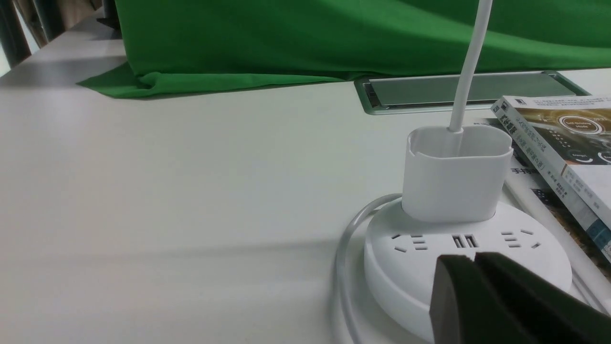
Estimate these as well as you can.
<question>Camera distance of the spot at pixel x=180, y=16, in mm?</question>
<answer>601 millimeters</answer>
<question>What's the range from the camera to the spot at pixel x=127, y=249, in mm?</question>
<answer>353 millimeters</answer>
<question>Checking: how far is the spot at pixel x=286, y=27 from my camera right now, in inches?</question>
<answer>23.8 inches</answer>
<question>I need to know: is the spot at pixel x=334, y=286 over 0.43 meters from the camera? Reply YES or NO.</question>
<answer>NO</answer>
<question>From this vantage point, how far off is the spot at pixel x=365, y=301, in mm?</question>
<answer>297 millimeters</answer>
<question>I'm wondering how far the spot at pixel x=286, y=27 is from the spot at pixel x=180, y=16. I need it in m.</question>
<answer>0.147 meters</answer>
